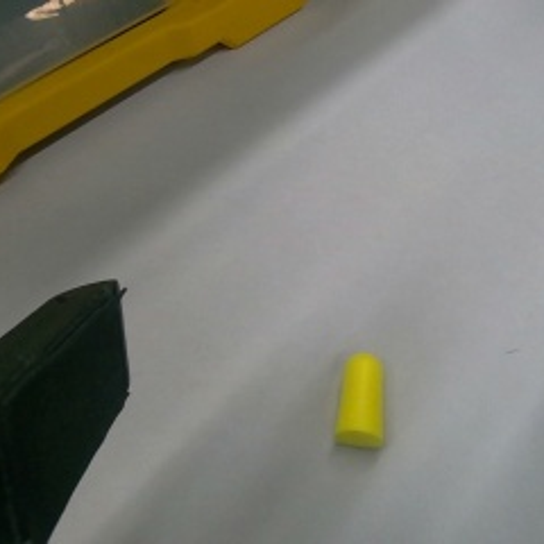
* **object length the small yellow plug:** 25 millimetres.
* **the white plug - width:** Not found.
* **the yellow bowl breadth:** No yellow bowl in view.
